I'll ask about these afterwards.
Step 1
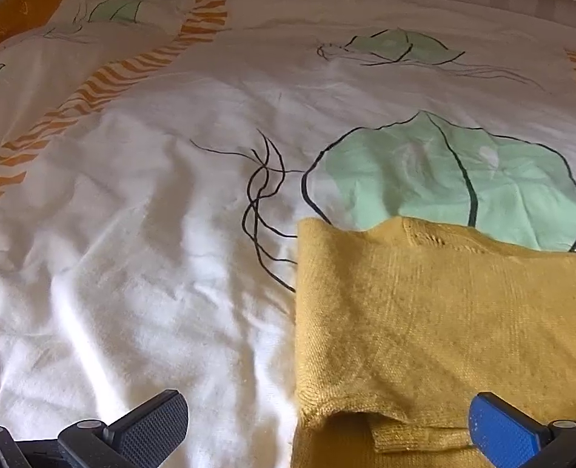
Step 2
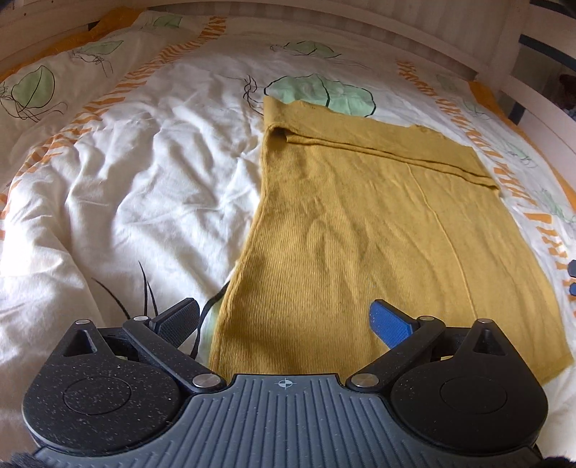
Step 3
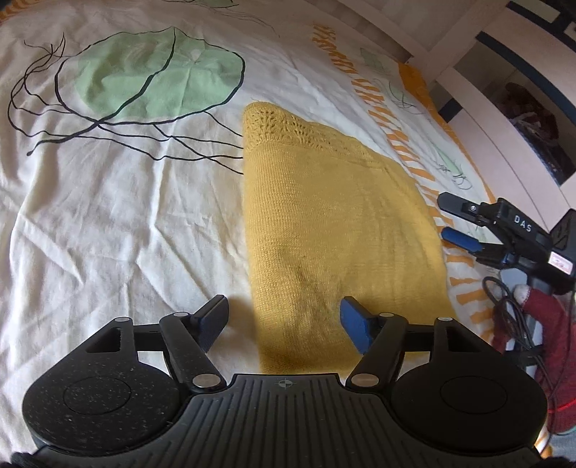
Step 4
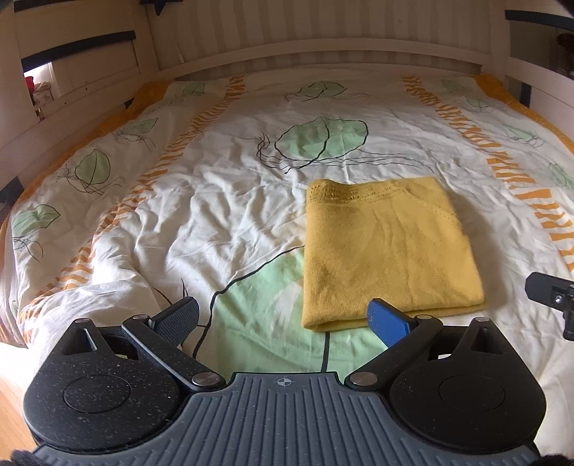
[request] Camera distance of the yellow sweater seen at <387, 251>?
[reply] approx. 0.270 m
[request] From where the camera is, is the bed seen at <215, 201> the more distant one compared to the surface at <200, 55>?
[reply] no
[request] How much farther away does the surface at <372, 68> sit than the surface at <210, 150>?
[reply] approx. 0.409 m
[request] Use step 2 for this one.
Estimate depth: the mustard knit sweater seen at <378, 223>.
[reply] approx. 0.244 m
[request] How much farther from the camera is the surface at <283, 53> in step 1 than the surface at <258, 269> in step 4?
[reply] 0.386 m
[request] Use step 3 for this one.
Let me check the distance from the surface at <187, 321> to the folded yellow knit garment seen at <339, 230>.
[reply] approx. 0.114 m
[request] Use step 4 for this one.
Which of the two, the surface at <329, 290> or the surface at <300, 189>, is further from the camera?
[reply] the surface at <300, 189>
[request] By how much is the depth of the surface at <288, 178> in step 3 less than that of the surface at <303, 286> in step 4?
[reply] 0.107 m
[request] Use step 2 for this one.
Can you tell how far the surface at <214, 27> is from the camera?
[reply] approx. 0.813 m
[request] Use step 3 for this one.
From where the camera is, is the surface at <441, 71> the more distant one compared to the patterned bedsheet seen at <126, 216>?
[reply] yes
